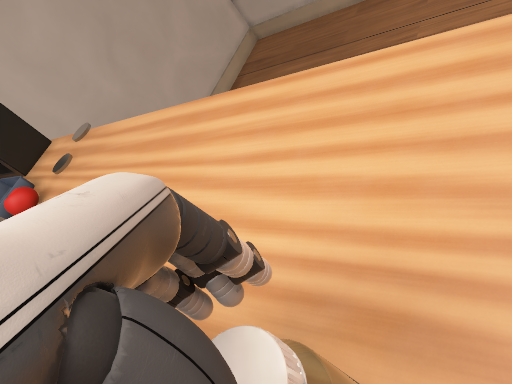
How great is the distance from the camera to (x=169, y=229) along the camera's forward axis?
150 millimetres

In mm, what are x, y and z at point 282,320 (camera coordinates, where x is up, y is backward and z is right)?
(-109, -351, 23)

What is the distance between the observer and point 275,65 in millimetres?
2662

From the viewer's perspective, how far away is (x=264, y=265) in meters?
0.263

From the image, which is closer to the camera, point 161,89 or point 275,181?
point 275,181

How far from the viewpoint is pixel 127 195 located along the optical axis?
138mm

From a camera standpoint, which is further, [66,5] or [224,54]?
[224,54]

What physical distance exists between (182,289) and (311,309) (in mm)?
125

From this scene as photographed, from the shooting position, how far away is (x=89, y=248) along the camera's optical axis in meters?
0.106

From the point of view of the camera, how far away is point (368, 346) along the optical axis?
29.6 centimetres

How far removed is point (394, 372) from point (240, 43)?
9.623 feet

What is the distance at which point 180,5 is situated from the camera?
8.427ft

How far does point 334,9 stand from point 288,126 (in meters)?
2.400

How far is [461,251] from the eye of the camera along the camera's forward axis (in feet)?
0.975

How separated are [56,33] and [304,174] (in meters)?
2.007

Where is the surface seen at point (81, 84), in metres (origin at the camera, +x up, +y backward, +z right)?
(0.543, -2.089, -0.882)

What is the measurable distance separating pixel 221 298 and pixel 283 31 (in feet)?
9.472

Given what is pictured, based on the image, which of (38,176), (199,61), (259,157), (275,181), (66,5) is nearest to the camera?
(275,181)

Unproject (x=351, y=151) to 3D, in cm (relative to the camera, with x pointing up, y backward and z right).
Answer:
(4.2, -42.5, 9.8)

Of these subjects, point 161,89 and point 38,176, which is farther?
point 161,89

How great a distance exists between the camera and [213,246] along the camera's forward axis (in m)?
0.208

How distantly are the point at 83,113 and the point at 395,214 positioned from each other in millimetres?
2049

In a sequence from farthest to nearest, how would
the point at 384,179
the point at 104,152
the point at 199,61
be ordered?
the point at 199,61 > the point at 104,152 > the point at 384,179
